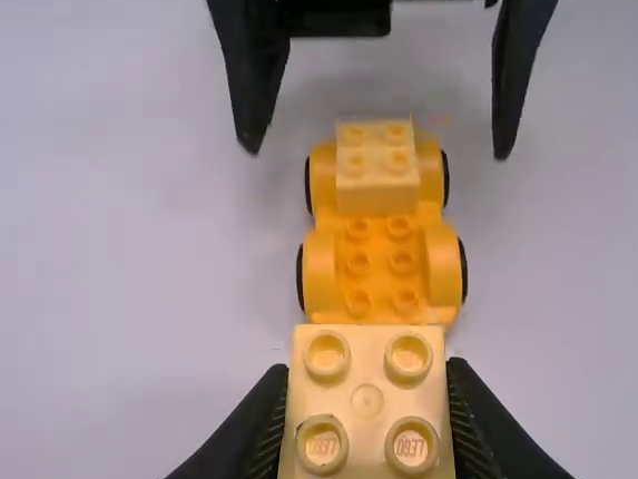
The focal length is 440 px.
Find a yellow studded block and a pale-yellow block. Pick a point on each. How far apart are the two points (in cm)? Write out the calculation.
Yellow studded block: at (367, 422), depth ~ 8.2 cm
Pale-yellow block: at (376, 158), depth ~ 16.9 cm
Difference across the image ~ 6.4 cm
Depth difference = 16.9 - 8.2 = 8.7 cm
Distance = sqrt(difference across the image**2 + depth difference**2) = sqrt(6.4**2 + 8.7**2) = 10.8 cm
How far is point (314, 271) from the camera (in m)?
0.152
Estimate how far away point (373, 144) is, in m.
0.174
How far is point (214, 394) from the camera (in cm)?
15.7
